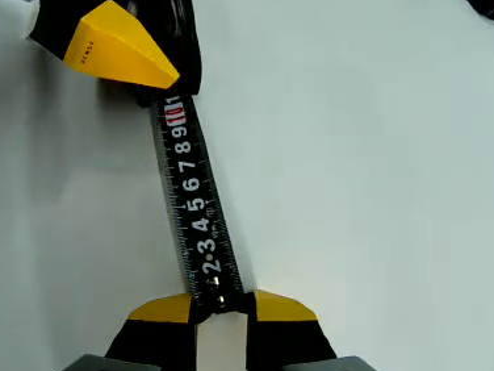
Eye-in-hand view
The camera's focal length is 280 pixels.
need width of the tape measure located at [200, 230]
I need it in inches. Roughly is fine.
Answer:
approximately 1 inch
